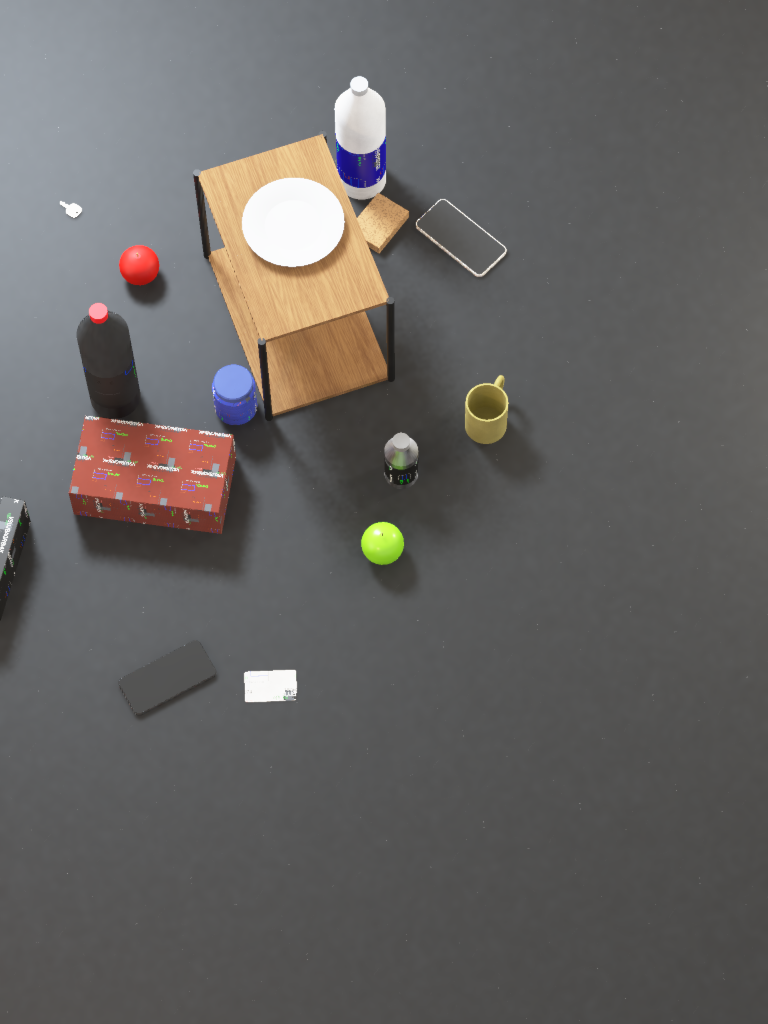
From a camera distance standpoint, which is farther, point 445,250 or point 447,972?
point 445,250

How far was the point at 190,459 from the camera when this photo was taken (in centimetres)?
490.5

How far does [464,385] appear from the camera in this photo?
16.595 ft

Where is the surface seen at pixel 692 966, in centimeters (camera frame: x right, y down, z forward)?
(49.3, 72.6, 462.2)

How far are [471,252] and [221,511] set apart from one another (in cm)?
68.4

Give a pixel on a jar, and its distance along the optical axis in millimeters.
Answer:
(234,395), 4942 millimeters

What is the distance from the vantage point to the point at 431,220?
518.7 cm

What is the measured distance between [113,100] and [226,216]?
55.3cm

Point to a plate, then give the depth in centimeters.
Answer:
[293, 222], 486.5 centimeters

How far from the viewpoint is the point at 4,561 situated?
4.83m

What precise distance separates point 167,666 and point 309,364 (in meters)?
0.61

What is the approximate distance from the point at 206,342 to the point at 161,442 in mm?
262

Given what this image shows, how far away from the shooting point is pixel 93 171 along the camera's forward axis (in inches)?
206.48

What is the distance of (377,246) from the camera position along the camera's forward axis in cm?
515.2

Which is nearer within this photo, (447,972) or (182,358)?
(447,972)

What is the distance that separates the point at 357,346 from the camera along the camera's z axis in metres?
5.08

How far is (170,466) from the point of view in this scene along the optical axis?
490.0 cm

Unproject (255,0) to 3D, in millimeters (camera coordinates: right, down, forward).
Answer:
(-240, -955, 5396)
